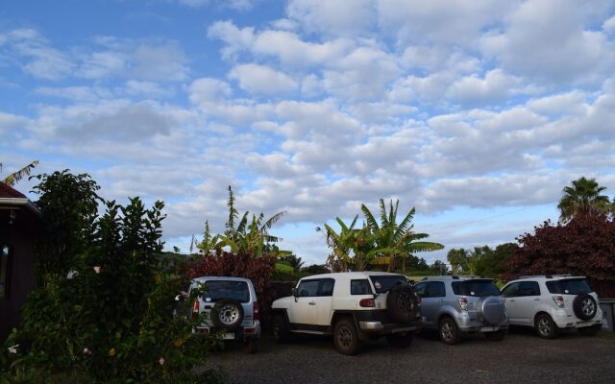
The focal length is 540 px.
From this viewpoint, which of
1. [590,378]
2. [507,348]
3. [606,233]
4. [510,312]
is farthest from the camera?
[606,233]

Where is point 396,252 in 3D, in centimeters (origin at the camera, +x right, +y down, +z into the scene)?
(389, 267, 2364)

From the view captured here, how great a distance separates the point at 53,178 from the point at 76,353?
8736 mm

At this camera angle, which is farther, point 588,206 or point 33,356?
point 588,206

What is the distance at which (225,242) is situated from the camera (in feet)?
75.4

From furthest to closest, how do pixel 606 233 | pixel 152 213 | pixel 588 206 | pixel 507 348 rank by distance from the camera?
1. pixel 588 206
2. pixel 606 233
3. pixel 507 348
4. pixel 152 213

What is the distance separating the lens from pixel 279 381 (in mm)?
9594

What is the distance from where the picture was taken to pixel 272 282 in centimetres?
1769

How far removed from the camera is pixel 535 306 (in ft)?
51.3

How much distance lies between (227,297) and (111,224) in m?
7.92

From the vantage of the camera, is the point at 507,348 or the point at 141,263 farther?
the point at 507,348

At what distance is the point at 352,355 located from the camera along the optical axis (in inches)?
497

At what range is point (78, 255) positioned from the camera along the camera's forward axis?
5.23m

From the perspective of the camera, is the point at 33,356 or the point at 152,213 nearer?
the point at 33,356

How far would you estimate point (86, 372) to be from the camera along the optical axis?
5.07 meters

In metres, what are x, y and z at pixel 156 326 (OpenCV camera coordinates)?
(-1.46, 1.30, 5.20)

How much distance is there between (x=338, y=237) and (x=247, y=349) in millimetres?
11130

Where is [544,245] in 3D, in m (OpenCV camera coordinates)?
(9.36, 2.11, 21.34)

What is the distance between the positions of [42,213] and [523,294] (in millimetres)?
13290

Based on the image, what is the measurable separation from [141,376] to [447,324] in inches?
439

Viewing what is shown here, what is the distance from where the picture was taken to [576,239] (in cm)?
2070

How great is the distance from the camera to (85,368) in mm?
5070

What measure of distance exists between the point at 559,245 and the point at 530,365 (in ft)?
36.6
